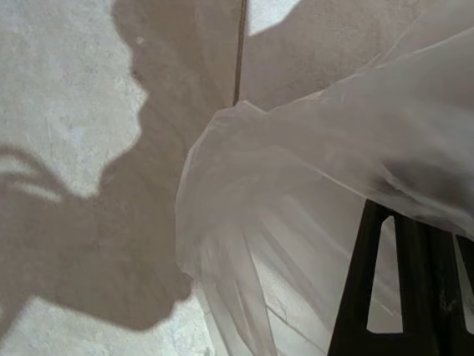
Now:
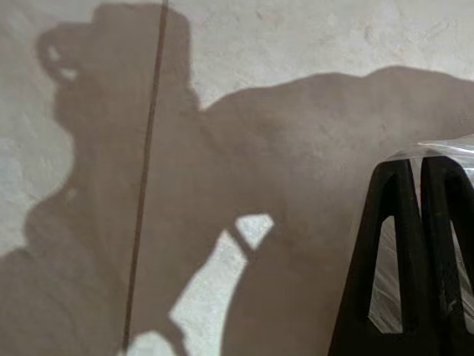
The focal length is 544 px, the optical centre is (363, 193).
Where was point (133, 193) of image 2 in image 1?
[233, 18]
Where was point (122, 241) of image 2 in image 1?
[225, 65]
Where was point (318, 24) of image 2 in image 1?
out of view
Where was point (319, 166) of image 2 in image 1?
out of view
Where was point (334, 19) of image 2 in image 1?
out of view
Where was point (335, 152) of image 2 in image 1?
out of view
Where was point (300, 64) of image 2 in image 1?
out of view
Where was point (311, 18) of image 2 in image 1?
out of view
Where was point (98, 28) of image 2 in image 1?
out of view
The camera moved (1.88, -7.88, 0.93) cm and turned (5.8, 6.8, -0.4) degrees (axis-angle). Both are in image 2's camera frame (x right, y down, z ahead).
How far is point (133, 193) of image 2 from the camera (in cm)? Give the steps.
Same point in image 1: (233, 18)
Lens distortion: small
With the camera's turn undone = (233, 18) rotated by (-5.8, -6.8, 0.4) degrees = (168, 71)
Parallax in y = 71 - 193 = -122 px
Pixels from centre = 71 - 193 = -122 px
Depth = (focal length × move down - pixels from centre × move ahead) / parallax = (544 × (-7.88) - (-122) × 0.93) / (-122) = (-4286.72 - (-113.46)) / (-122) = -4173.26 / (-122) = 34.2 cm
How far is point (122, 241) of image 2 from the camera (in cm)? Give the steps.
Same point in image 1: (225, 65)
Lens distortion: small
With the camera's turn undone = (225, 65) rotated by (-5.8, -6.8, 0.4) degrees = (158, 117)
Parallax in y = 117 - 241 = -124 px
Pixels from centre = 117 - 193 = -76 px
Depth = (focal length × move down - pixels from centre × move ahead) / parallax = (544 × (-7.88) - (-76) × 0.93) / (-124) = (-4286.72 - (-70.68)) / (-124) = -4216.04 / (-124) = 34.0 cm
